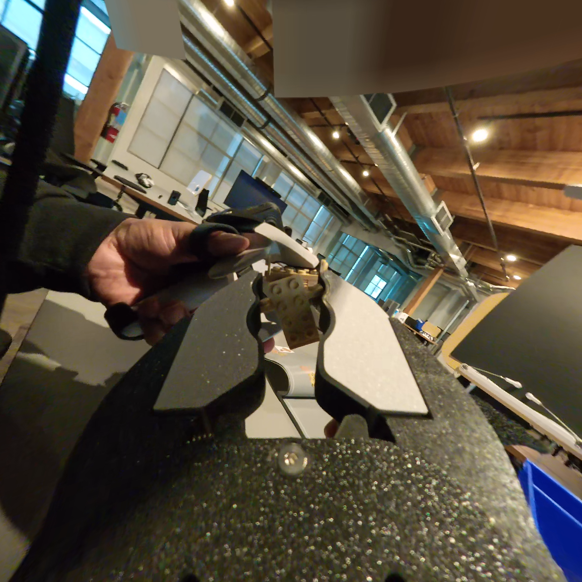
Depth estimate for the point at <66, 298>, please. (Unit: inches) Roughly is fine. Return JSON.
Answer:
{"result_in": 11}
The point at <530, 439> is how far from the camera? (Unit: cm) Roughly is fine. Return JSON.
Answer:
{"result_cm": 144}
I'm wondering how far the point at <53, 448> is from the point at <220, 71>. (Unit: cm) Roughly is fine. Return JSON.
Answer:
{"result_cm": 575}
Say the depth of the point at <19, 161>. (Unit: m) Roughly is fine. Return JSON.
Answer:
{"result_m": 0.07}
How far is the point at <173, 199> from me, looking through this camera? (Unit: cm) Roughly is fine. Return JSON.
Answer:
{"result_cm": 189}
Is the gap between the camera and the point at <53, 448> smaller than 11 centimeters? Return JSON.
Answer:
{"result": false}
